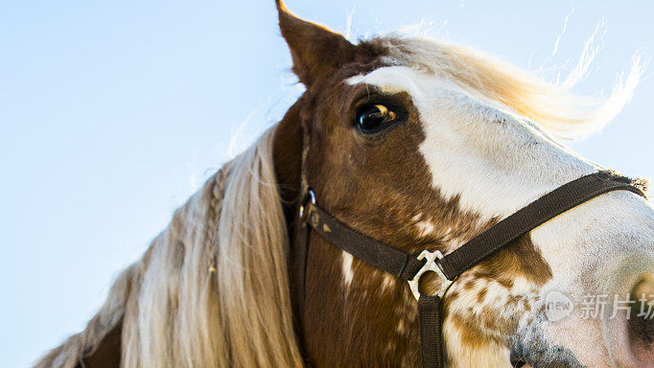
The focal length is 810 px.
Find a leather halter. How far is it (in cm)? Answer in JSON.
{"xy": [443, 264], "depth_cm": 83.6}
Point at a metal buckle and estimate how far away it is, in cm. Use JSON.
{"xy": [430, 267], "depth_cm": 84.7}
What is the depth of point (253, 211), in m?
1.021
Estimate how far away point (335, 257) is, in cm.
95.4
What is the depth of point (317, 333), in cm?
97.3
